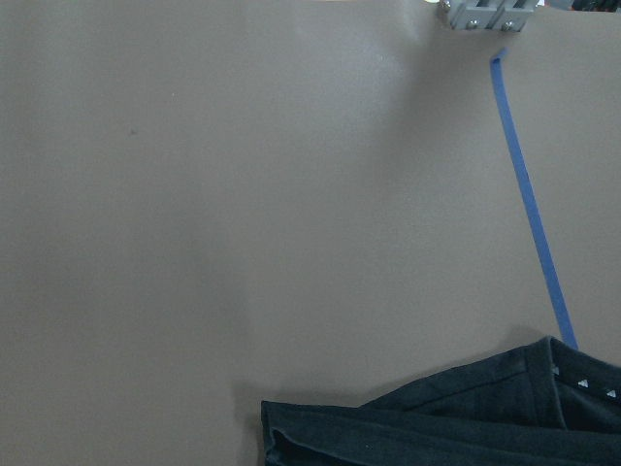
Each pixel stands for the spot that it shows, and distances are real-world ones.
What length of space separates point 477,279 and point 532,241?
0.176 feet

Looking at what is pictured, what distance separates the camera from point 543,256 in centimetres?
32.0

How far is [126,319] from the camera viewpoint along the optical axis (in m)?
0.264

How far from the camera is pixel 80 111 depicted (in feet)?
0.986

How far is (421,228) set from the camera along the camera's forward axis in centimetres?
31.2

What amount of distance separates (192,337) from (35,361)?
0.085 metres

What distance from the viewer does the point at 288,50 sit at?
34.2 centimetres

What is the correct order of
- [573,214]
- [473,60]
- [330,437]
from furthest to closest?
[473,60], [573,214], [330,437]

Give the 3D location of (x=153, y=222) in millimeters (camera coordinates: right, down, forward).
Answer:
(-99, -8, 284)

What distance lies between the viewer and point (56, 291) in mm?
262

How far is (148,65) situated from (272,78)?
0.087 m

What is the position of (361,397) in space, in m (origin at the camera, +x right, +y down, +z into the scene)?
(0.030, 0.097, 0.272)

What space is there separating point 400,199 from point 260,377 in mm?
151

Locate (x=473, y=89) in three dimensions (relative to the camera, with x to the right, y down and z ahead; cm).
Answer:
(12.9, -11.6, 35.7)

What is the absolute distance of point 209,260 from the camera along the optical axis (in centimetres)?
28.2

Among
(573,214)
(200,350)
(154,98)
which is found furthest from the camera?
(573,214)

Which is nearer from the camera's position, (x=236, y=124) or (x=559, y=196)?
(x=236, y=124)

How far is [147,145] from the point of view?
0.300 m

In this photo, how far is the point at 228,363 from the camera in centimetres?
26.5

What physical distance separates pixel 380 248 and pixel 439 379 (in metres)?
0.090

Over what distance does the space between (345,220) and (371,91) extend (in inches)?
4.23

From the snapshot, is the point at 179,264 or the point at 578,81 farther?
the point at 578,81

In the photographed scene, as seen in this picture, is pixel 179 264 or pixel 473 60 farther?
pixel 473 60
